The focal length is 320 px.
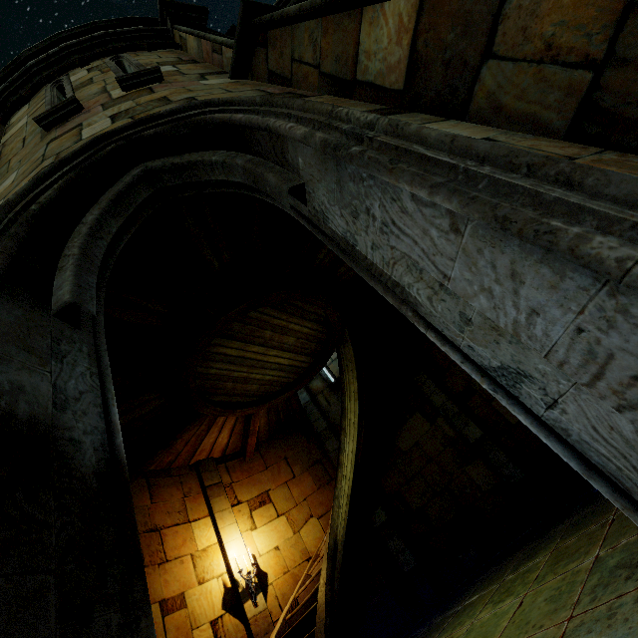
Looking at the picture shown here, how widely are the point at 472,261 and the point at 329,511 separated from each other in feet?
31.0

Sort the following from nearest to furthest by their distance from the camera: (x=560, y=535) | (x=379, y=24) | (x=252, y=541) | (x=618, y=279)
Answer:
(x=618, y=279), (x=379, y=24), (x=560, y=535), (x=252, y=541)

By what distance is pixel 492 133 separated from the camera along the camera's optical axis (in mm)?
1580

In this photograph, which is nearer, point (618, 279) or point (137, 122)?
point (618, 279)

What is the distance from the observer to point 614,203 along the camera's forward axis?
2.56 feet

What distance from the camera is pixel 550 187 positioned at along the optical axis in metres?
0.87

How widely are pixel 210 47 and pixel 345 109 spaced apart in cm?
460

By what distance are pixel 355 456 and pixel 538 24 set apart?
24.5 ft

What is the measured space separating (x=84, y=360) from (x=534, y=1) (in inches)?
103

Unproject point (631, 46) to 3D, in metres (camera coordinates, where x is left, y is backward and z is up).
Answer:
(-1.15, -1.17, 1.00)

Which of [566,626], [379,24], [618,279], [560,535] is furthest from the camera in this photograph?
[560,535]

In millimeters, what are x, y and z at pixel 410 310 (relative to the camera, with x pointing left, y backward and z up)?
(-416, -1456, 39)

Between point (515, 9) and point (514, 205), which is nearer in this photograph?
point (514, 205)

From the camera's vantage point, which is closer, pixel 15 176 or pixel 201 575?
pixel 15 176

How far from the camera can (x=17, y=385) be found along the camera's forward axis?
46.3 inches

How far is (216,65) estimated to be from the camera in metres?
4.64

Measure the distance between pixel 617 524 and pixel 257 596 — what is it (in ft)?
22.4

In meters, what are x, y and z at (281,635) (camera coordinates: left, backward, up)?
(0.75, -6.41, -6.36)

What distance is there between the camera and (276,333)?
6.78 meters

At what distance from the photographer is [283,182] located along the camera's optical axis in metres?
1.88

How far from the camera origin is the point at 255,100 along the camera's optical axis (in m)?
2.05

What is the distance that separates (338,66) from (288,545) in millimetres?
9581

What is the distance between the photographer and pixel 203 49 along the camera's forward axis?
4.92 metres
